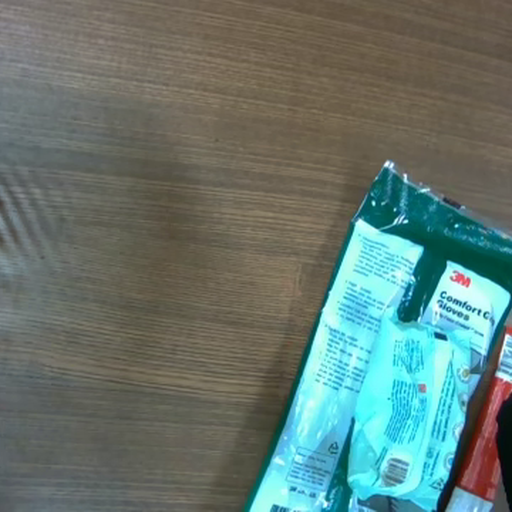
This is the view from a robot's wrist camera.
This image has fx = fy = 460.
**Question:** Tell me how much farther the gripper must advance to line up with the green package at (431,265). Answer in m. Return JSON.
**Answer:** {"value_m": 0.219}

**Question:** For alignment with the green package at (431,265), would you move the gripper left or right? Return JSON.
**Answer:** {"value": "right"}

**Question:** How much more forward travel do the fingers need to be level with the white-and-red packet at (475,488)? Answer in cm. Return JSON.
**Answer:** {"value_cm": 14.5}

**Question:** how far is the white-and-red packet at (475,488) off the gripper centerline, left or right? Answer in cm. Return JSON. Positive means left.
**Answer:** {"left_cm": -15.2}

